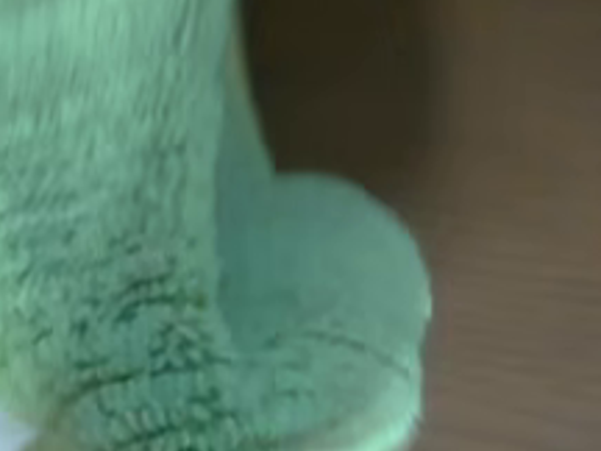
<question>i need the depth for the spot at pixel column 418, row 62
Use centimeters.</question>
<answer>29.4</answer>
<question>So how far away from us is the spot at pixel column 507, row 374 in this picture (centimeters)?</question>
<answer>30.9</answer>
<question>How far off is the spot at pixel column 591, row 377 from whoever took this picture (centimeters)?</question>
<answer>31.4</answer>
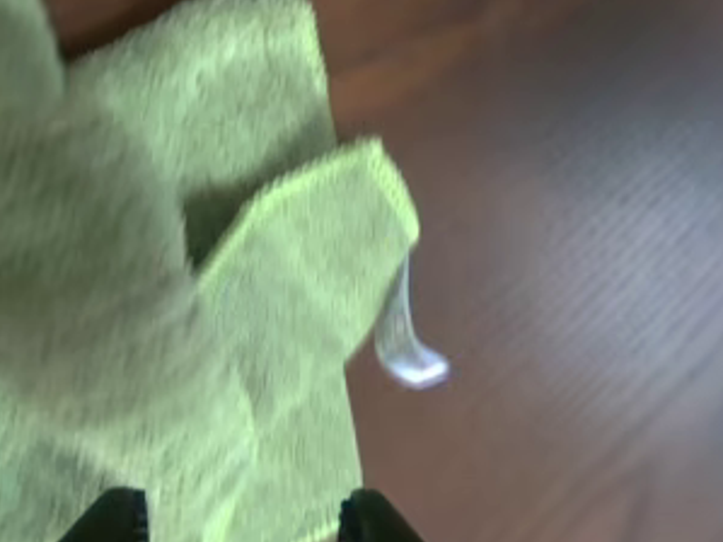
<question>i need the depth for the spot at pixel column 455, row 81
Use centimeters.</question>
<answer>27.9</answer>
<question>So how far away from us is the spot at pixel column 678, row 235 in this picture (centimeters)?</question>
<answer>35.3</answer>
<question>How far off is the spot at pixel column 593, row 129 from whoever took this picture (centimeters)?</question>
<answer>32.2</answer>
